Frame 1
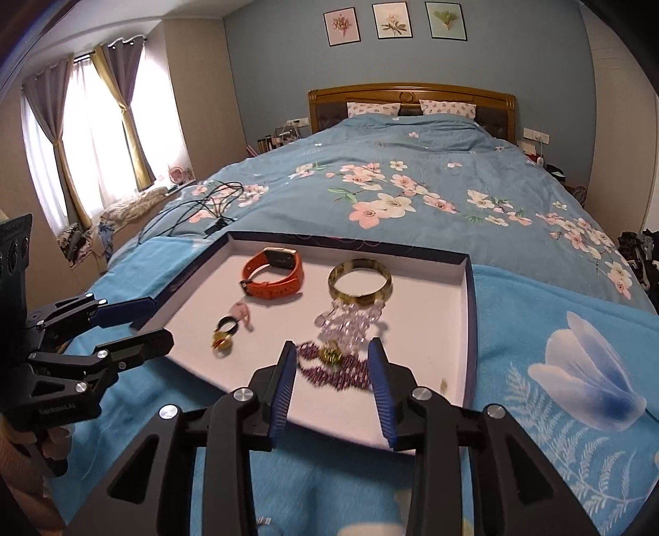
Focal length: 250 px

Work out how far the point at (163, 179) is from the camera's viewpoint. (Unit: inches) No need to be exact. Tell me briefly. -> Somewhere near 78 inches.
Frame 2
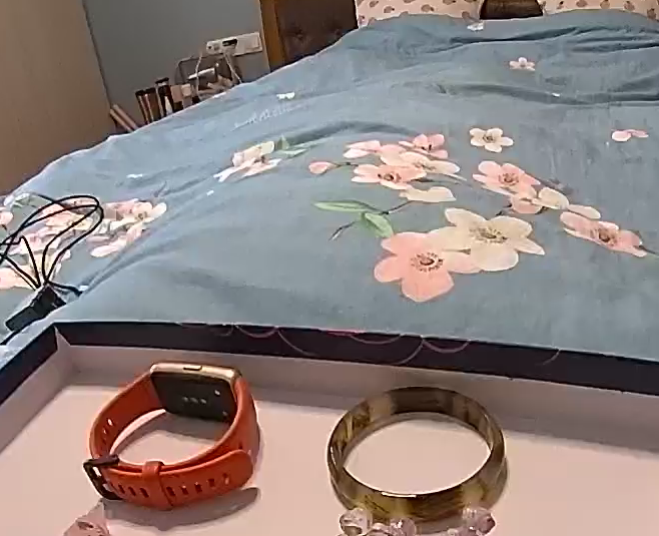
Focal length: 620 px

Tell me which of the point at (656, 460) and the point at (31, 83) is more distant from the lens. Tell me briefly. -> Looks like the point at (31, 83).
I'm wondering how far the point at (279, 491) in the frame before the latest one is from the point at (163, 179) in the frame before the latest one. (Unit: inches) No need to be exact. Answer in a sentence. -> My estimate is 110 inches.
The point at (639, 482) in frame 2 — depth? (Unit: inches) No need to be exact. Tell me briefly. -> 7 inches.
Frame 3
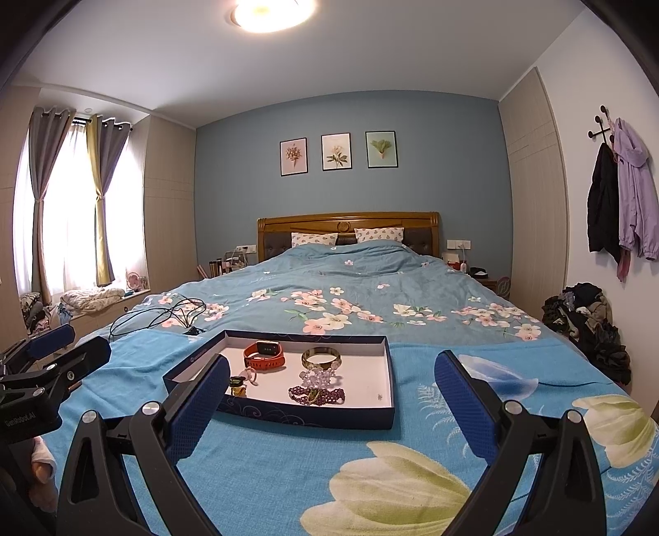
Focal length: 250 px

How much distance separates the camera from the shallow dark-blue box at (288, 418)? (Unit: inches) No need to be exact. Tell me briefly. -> Approximately 10 inches.
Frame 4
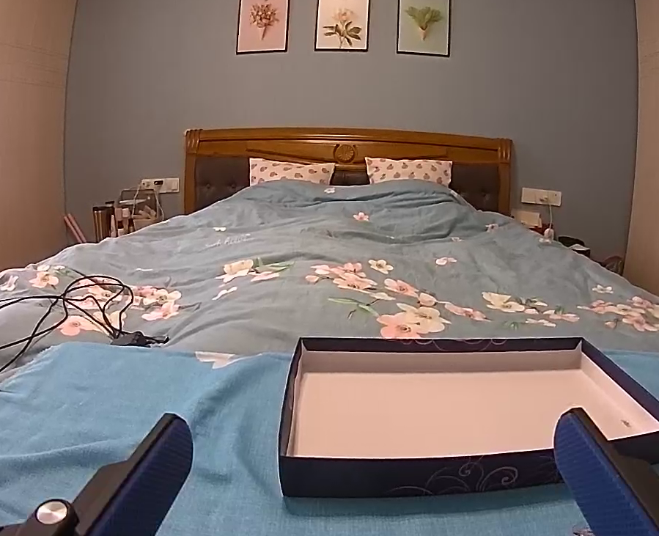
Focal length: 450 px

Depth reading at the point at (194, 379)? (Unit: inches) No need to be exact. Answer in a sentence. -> It's roughly 15 inches from the lens.
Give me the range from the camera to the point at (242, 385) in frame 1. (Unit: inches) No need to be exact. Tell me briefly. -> Close to 7 inches.
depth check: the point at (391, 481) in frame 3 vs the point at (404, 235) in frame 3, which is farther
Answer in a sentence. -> The point at (404, 235) in frame 3 is deeper.
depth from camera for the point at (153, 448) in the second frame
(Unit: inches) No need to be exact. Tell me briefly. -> Estimated at 9 inches.
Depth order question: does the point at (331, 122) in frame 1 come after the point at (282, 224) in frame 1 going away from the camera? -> yes
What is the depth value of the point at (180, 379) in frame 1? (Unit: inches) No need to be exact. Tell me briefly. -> 7 inches from the camera.
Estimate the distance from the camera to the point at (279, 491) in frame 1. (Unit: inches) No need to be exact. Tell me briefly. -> 5 inches or so.
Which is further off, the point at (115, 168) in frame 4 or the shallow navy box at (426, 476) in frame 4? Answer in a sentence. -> That's the point at (115, 168) in frame 4.
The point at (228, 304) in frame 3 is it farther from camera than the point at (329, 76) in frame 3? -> no
